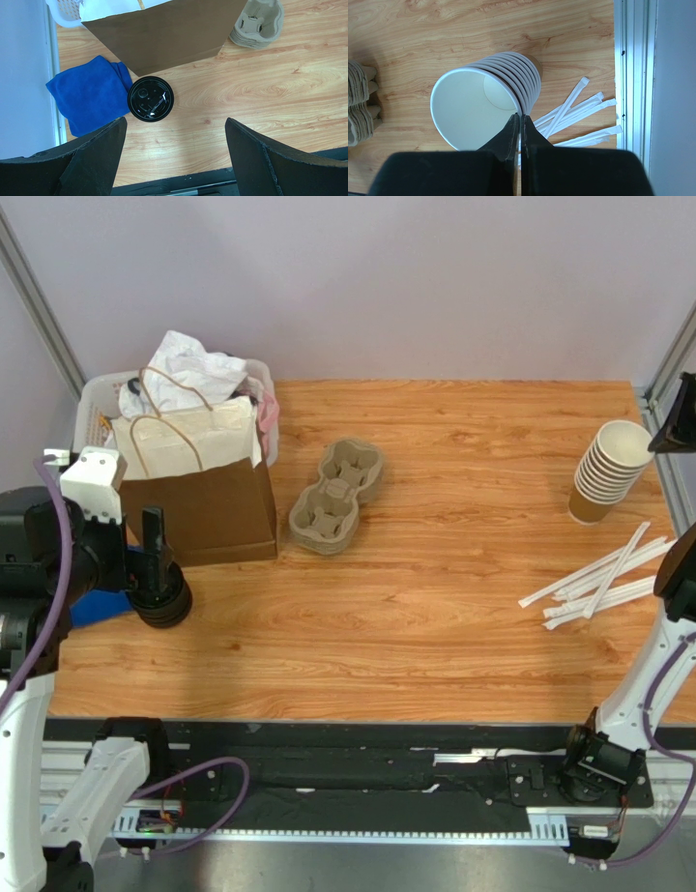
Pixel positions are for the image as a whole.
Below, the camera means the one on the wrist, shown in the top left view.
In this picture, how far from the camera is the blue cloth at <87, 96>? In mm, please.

406 millimeters

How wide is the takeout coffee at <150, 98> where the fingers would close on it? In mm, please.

89 millimeters

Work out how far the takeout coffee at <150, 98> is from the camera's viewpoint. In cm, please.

35.7 centimeters

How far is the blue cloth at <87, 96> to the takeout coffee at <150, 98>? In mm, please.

160 millimeters

